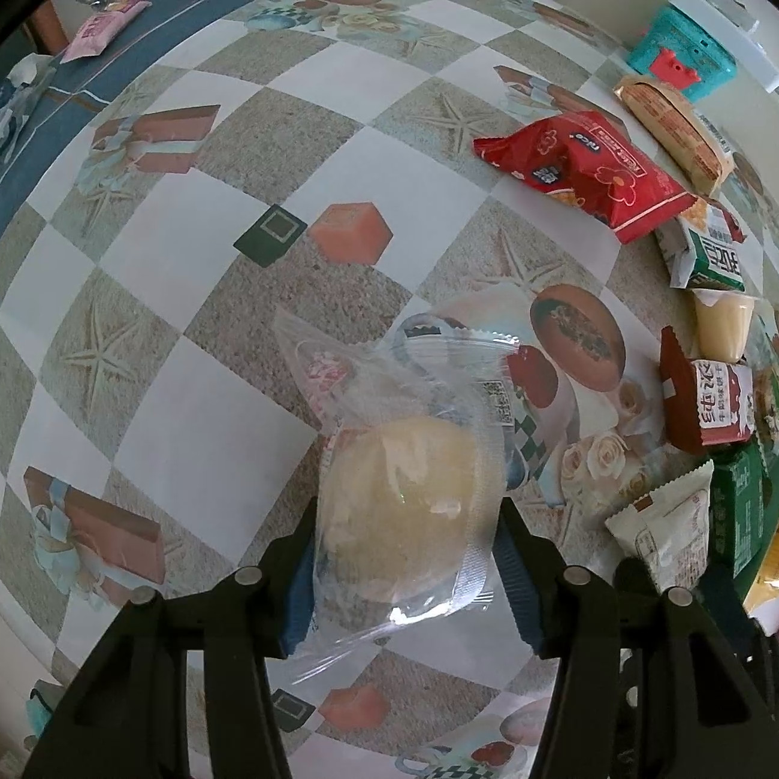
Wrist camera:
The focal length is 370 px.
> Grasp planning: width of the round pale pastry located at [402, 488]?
4 cm.
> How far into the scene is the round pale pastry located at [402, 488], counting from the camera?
10 cm.
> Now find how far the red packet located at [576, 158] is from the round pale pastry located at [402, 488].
13 cm.
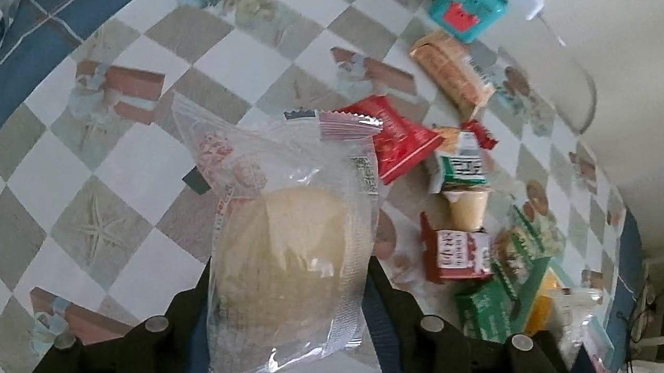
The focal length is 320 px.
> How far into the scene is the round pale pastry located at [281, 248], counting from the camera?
9 cm.
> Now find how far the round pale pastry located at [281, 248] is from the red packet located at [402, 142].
16 cm.
